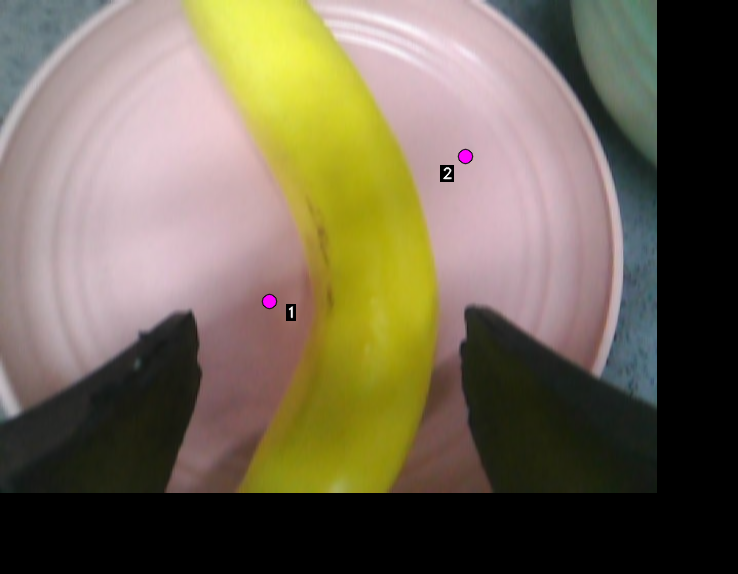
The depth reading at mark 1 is 173 millimetres.
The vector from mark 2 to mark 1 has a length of 90 millimetres.
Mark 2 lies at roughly 191 millimetres from the camera.
